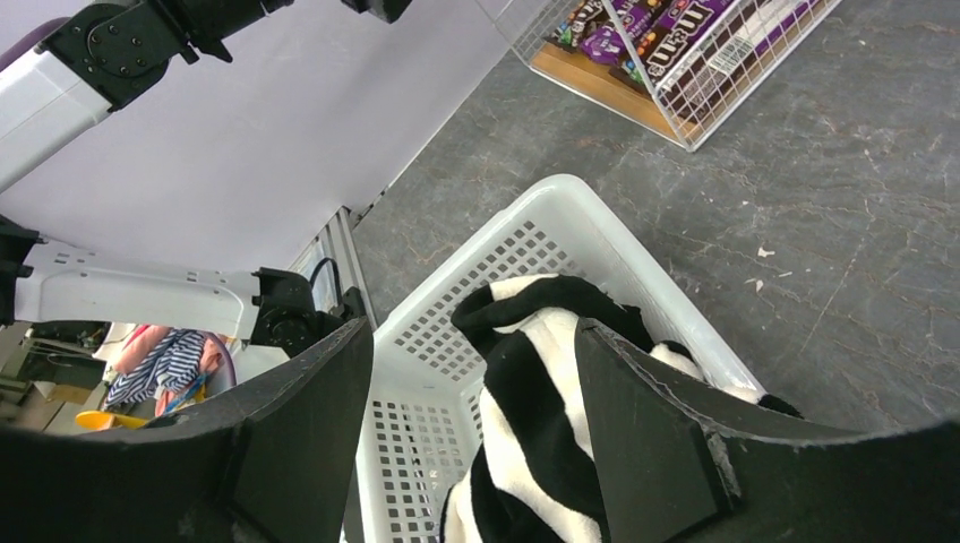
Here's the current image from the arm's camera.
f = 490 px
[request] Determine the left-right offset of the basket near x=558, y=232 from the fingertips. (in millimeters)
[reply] right 66mm
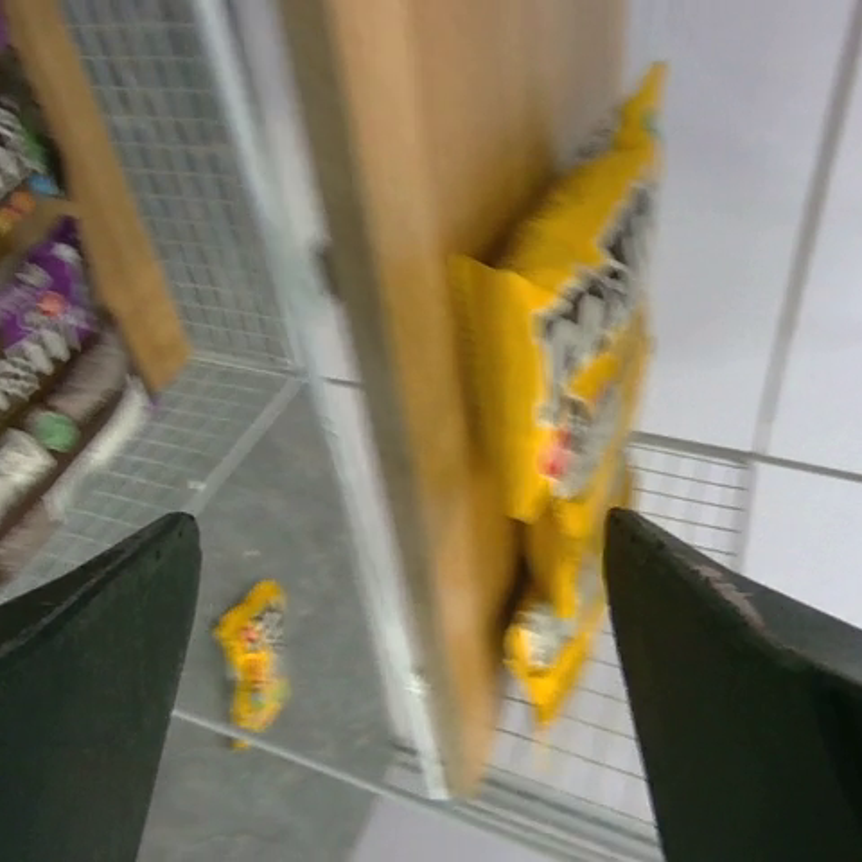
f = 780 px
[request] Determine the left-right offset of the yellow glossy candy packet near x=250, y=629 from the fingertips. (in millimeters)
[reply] left 111mm
